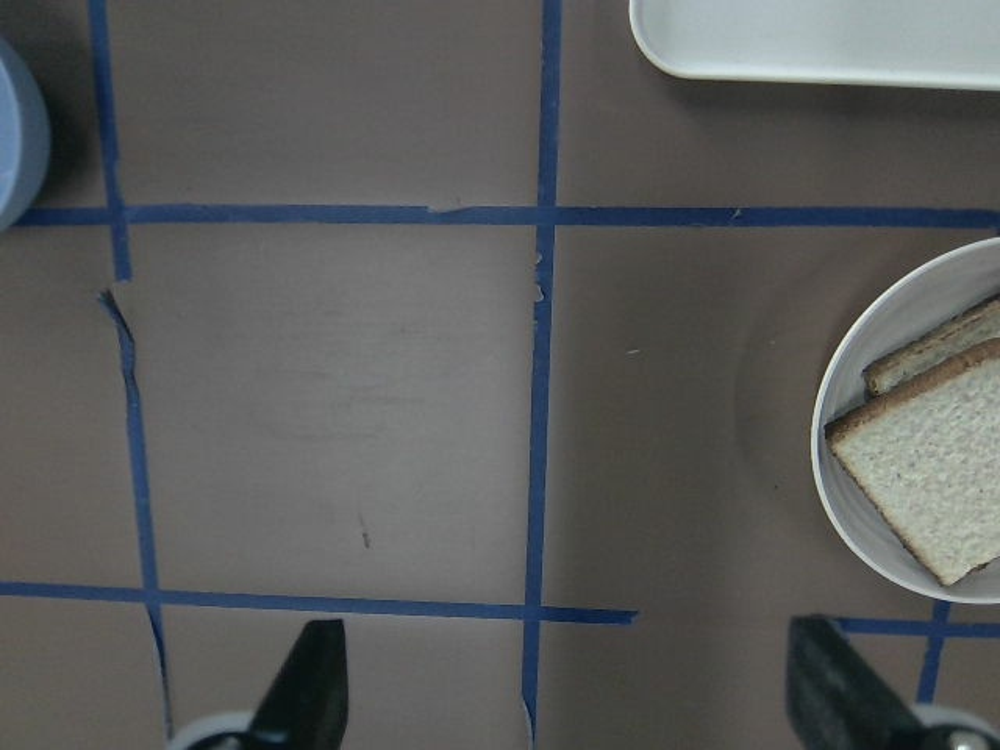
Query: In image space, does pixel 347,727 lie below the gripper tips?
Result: Yes.
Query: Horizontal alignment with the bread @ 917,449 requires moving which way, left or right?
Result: Hmm, right.
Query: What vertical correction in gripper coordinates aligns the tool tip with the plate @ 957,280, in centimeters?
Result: Go 8.3 cm up.
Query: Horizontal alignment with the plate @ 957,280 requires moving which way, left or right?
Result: Hmm, right.
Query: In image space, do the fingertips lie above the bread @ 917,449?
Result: No.
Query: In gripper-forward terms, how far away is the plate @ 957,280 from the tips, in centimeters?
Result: The plate @ 957,280 is 21.3 cm ahead.
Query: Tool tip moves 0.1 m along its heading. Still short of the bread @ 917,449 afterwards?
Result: Yes.
